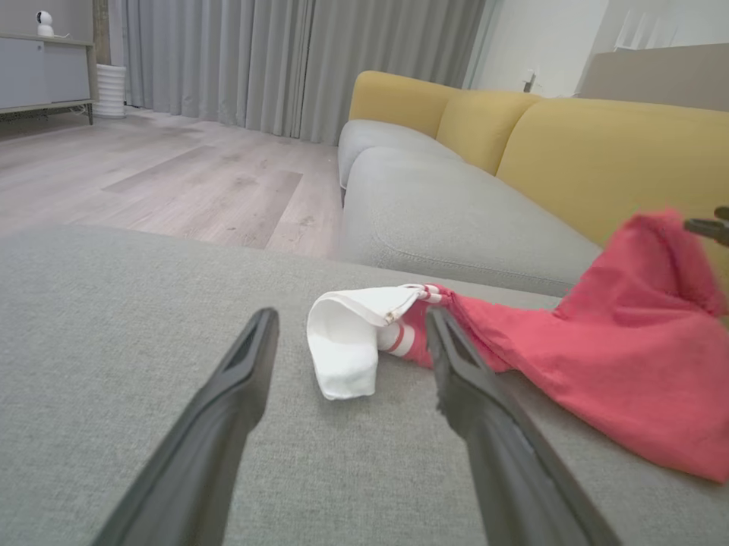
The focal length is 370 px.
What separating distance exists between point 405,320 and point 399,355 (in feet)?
0.09

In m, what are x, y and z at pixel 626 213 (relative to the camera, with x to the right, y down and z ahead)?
(0.606, -0.138, 0.872)

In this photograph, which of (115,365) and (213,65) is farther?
(213,65)

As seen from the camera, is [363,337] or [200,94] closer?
[363,337]

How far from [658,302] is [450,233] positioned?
37.6 centimetres

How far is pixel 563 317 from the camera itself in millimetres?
382

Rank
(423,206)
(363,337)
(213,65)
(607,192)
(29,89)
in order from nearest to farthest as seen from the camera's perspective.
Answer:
(363,337), (423,206), (607,192), (29,89), (213,65)

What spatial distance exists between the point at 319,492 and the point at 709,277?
1.209 feet

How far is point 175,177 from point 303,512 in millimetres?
1939

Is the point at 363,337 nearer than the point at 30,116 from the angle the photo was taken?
Yes

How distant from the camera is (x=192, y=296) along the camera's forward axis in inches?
11.93

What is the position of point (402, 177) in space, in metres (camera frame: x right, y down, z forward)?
(0.099, -0.252, 1.002)

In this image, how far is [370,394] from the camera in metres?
0.23

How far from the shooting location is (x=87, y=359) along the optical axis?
221 millimetres

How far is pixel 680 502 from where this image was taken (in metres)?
0.21

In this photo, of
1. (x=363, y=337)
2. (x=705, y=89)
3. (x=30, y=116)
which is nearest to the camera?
(x=363, y=337)

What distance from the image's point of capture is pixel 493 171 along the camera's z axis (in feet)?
5.55

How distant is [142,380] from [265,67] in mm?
3684

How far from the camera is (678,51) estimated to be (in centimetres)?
120.0

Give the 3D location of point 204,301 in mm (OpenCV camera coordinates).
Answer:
(-131, 24, 299)

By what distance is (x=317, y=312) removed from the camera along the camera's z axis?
24.5 cm

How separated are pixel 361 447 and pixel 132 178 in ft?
6.08

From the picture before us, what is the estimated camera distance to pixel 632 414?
0.815 ft
